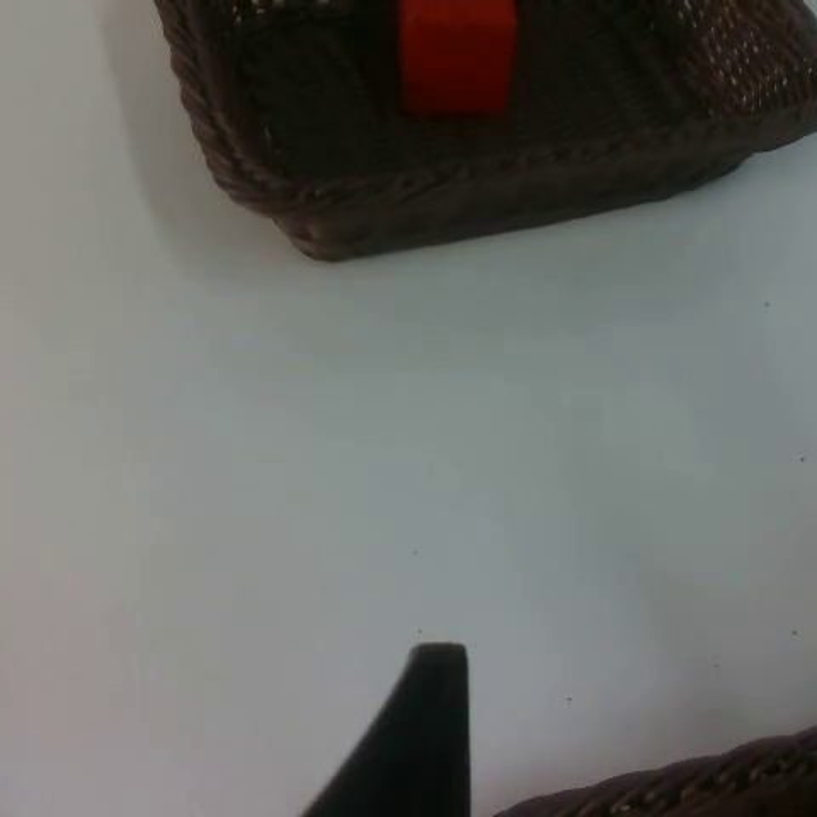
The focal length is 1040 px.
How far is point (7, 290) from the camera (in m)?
0.451
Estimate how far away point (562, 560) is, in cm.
42.4
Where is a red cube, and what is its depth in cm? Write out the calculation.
Position in the image: (457, 57)
Opposite edges: (400, 57), (513, 57)
Apparent size = 513 - 400 = 113 px
Physical size ≈ 5.1 cm
Distance from the camera = focal length · physical size / apparent size = 1040 · 5.1 / 113 = 46.9 cm
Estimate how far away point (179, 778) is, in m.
0.365
